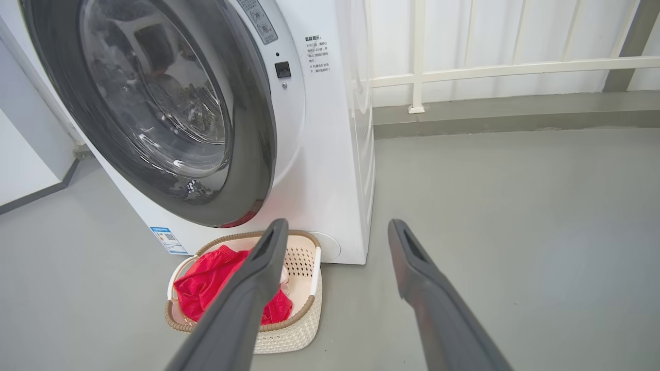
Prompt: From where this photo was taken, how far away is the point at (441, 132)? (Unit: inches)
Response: Roughly 47 in

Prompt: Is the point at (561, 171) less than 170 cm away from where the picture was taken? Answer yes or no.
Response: Yes

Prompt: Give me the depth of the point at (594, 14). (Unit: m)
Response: Roughly 0.93 m

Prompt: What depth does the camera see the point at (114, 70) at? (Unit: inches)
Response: Roughly 18 in

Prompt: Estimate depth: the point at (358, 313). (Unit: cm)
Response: Roughly 57 cm

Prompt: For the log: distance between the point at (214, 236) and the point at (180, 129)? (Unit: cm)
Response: Roughly 29 cm

